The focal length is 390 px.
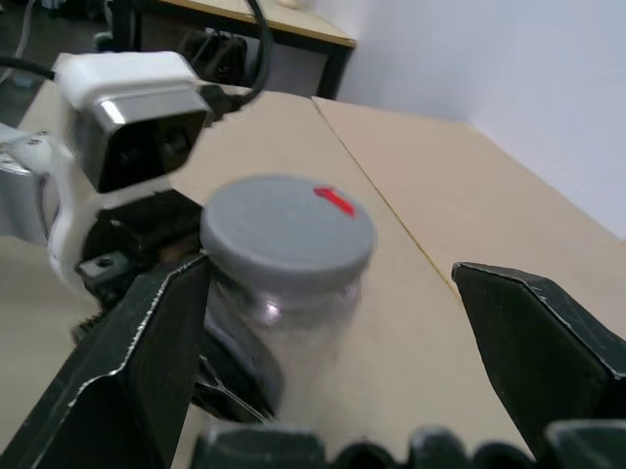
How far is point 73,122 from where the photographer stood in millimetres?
124

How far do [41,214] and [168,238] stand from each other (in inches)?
3.31

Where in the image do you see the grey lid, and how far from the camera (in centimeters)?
(289, 230), 10.0 centimeters

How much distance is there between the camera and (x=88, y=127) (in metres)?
0.120

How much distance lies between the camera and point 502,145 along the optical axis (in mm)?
767

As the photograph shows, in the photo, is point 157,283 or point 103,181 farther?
point 103,181

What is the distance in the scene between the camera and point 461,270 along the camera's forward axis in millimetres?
97

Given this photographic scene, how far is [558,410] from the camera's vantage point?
66 mm

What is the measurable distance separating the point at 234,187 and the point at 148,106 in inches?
1.65

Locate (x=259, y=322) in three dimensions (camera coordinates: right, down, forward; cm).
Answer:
(-1.3, 2.4, 10.2)

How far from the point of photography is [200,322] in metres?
0.087

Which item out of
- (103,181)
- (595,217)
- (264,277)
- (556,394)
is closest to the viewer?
(556,394)

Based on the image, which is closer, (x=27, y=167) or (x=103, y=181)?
(x=103, y=181)

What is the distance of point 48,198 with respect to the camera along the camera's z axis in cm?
18.3

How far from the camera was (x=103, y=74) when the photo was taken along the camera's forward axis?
117 mm

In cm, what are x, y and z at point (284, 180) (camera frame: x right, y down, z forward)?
(-0.7, -1.7, 12.0)

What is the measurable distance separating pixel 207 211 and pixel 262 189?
0.066ft

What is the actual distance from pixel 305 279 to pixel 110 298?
8.9 centimetres
